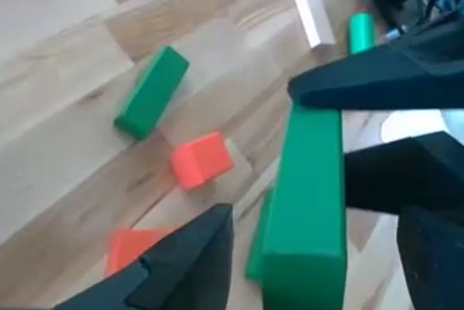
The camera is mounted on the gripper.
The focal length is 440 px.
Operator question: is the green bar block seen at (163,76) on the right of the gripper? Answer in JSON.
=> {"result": false}
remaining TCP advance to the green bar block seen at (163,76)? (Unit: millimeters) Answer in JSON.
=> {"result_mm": 231}
